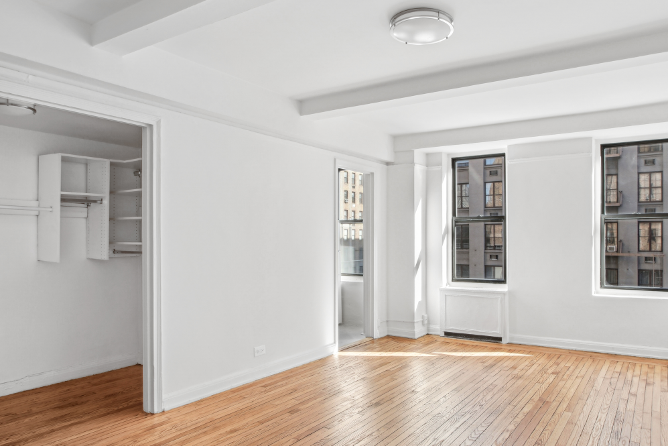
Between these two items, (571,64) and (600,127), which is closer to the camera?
(571,64)

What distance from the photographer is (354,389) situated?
178 inches

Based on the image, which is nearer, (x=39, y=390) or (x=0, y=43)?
(x=0, y=43)

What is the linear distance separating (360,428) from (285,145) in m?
2.93

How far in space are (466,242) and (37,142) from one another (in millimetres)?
5016

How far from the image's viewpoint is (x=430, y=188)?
6.99 m

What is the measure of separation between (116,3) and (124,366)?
3.91m

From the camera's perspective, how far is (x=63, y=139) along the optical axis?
5.44 meters

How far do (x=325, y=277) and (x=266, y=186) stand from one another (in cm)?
134

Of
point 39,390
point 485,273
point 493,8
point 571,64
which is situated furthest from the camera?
point 485,273

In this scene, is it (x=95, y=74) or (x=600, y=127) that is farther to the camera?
(x=600, y=127)

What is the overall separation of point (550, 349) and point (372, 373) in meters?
2.38

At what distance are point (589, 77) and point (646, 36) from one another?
3.11ft

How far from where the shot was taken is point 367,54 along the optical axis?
3904mm

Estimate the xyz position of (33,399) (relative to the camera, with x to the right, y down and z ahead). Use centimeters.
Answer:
(-255, 152, 469)

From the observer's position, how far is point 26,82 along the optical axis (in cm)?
349

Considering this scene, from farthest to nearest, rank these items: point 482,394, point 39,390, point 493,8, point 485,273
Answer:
point 485,273 → point 39,390 → point 482,394 → point 493,8

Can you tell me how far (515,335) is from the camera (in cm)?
617

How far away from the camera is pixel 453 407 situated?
3946mm

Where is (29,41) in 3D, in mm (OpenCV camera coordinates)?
(-1784, -1074, 3315)

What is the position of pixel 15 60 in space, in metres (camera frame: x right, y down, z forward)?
(-1.88, -0.97, 3.34)

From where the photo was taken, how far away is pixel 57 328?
5277 millimetres

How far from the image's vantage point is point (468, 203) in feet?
22.6
